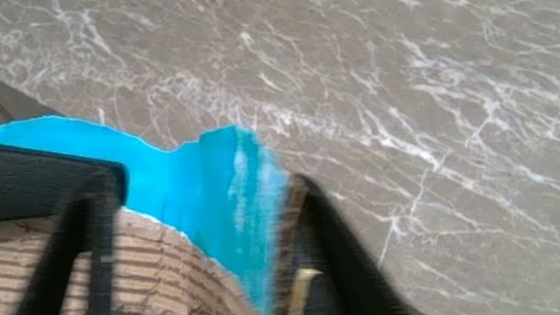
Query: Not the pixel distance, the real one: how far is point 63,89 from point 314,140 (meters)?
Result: 0.207 meters
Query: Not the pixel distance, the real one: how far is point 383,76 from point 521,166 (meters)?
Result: 0.104 meters
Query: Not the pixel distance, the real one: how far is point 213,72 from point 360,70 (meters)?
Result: 0.102 meters
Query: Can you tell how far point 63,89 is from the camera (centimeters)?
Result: 50.5 centimeters
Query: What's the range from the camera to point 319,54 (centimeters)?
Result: 48.1 centimeters
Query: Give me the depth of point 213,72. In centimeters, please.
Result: 48.8 centimeters
